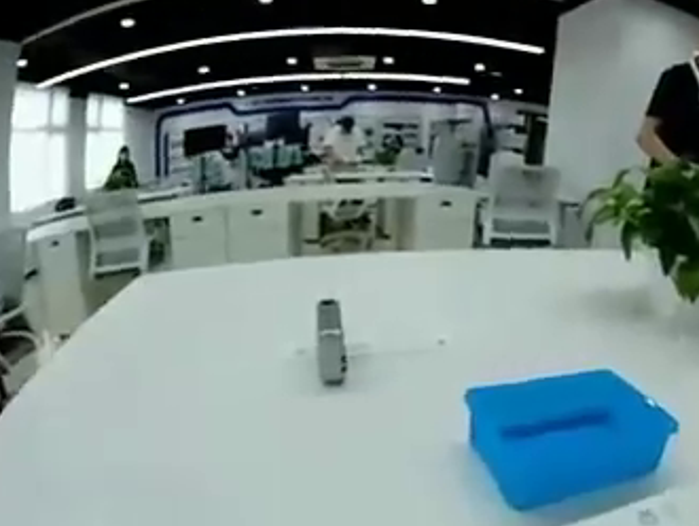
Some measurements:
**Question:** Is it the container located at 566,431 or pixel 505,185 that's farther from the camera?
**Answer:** Pixel 505,185.

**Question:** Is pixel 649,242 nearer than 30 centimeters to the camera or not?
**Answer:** No.

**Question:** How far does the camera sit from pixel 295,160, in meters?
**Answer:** 5.462 meters.

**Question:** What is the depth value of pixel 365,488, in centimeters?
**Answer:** 34.4 centimeters.

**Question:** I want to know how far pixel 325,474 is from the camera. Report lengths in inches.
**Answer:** 14.4 inches.

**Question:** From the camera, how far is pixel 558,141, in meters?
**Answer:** 3.417 meters.

